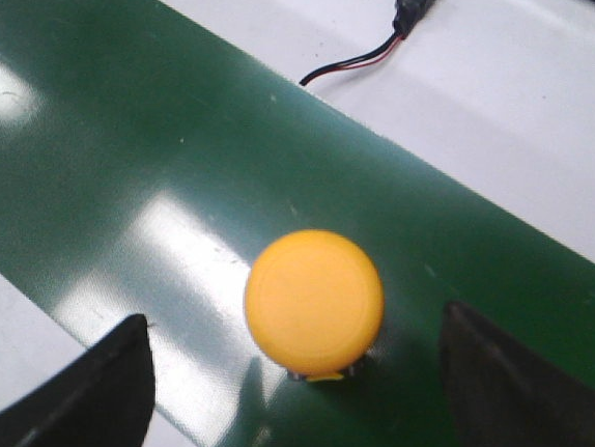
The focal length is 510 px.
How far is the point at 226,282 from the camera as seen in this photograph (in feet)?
0.699

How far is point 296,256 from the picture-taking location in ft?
0.432

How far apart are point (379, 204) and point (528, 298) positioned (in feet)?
0.221

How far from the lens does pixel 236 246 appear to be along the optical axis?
8.53 inches

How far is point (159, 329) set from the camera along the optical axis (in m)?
0.210

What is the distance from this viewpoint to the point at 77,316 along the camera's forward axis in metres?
0.214

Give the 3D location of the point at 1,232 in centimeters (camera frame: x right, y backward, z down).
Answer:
(-13.1, -22.6, 0.4)

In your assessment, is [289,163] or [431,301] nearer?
[431,301]

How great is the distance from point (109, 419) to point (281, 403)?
118 millimetres

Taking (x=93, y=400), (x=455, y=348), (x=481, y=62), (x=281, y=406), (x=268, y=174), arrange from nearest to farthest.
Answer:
(x=93, y=400)
(x=455, y=348)
(x=281, y=406)
(x=268, y=174)
(x=481, y=62)

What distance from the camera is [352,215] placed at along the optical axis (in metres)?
0.216

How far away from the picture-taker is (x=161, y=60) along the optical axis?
244 mm

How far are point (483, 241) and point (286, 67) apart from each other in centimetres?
17.5

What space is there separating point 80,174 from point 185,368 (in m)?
0.100

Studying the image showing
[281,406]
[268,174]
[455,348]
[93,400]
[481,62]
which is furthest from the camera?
[481,62]

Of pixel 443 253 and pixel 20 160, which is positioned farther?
pixel 20 160

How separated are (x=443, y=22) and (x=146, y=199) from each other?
0.717 ft

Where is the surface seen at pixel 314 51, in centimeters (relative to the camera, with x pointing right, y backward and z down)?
(1.1, -32.3, -11.0)

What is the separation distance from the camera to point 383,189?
218 mm

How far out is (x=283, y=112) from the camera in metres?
0.231

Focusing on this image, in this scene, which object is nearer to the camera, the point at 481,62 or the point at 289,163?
the point at 289,163

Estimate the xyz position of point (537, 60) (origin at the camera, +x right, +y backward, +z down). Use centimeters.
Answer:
(14.4, -30.9, -9.8)

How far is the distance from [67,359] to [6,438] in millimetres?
234
